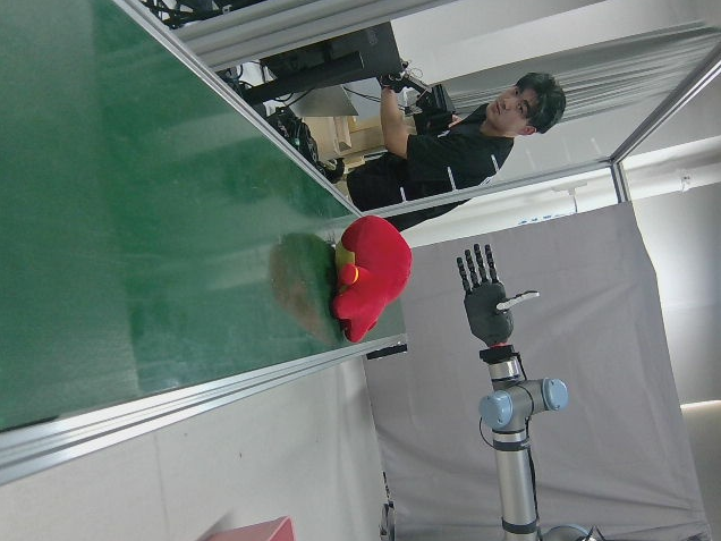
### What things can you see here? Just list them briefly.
Red plush toy, green table, robot arm with black hand, person, monitor, grey curtain

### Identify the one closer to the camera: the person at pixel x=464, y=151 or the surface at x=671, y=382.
The surface at x=671, y=382

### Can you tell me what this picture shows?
A sideways view of a lab shows a red plush toy on a shiny green table, with a robot arm and hand on one side and a person in black on the other.

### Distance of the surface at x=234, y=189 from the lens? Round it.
Roughly 18 in

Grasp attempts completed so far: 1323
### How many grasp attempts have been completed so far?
1323 grasp attempts

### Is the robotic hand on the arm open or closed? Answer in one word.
Open

